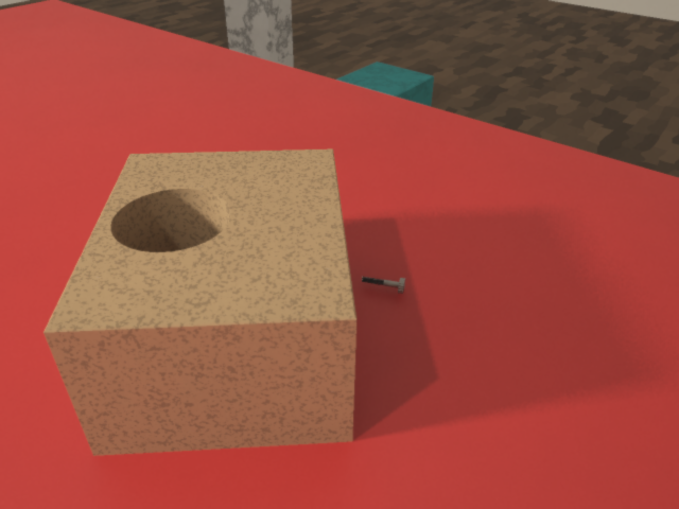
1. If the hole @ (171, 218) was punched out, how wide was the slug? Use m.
Approximately 0.04 meters
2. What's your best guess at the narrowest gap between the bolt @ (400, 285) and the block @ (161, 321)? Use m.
Approximately 0.01 meters
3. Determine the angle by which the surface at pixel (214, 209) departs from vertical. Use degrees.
Approximately 0 deg
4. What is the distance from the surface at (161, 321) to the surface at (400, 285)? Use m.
Approximately 0.13 meters
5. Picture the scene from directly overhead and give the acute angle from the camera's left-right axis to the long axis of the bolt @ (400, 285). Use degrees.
Approximately 15 deg
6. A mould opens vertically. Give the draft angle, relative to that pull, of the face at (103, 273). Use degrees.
Approximately 90 deg
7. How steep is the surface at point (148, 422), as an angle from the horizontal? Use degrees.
Approximately 90 deg
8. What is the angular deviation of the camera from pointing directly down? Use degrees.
Approximately 54 deg
